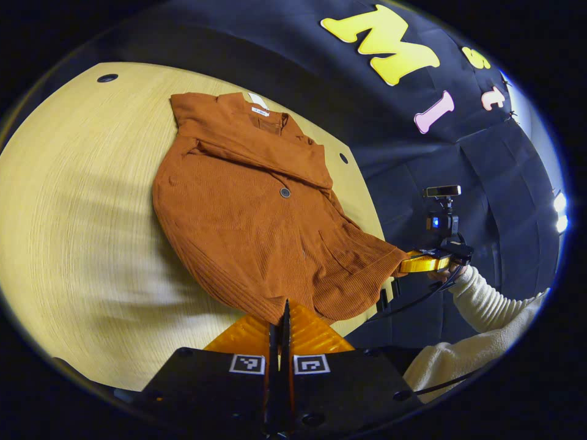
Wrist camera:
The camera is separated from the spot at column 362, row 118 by 50.8 cm.
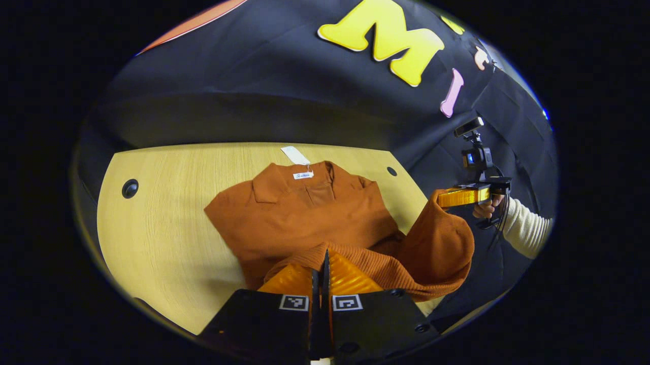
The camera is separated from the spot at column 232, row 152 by 28.0 cm.
